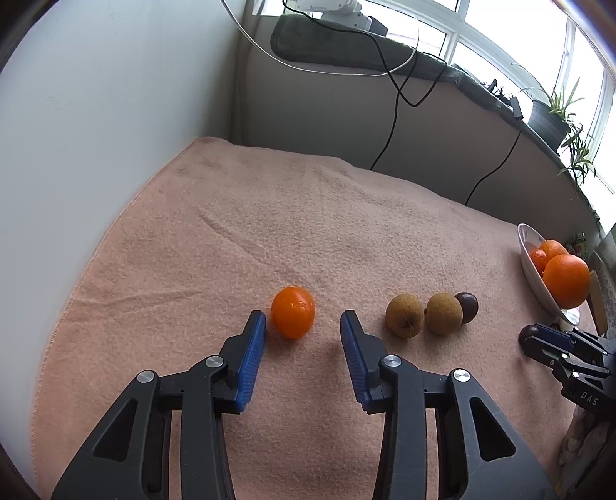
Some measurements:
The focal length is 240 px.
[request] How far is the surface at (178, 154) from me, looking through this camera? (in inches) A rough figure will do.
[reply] 8
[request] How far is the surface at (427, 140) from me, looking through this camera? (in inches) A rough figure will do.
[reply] 14
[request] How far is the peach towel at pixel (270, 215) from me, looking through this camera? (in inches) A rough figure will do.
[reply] 7
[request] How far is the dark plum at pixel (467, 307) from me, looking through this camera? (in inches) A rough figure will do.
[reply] 6
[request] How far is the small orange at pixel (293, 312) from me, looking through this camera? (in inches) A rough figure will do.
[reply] 5
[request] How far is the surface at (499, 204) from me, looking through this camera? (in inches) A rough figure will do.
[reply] 16
